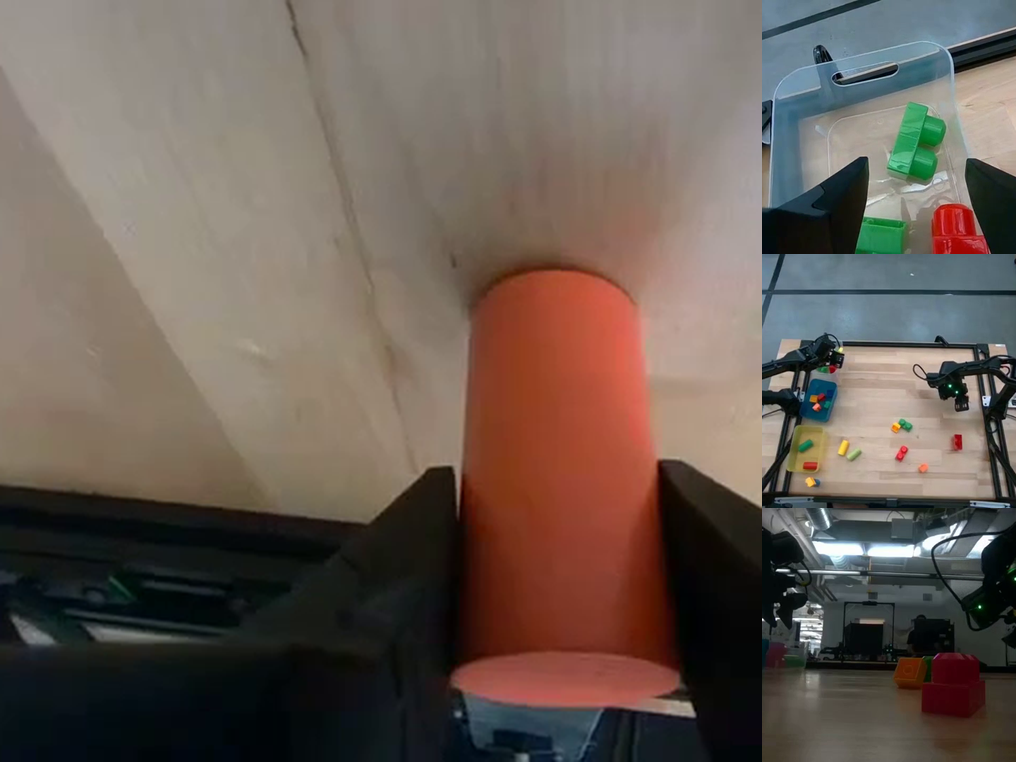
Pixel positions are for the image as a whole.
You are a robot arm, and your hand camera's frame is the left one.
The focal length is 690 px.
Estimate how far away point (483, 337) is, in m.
0.109
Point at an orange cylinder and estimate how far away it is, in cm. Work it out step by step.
Location: (553, 426)
Edge pixels: (462, 487), (657, 487)
Size in the image = 657 - 462 = 195 px
Physical size ≈ 2.6 cm
Distance from the camera = focal length × physical size / size in the image = 690 × 2.6 / 195 = 9.2 cm
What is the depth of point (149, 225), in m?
0.115
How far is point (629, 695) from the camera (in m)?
0.089
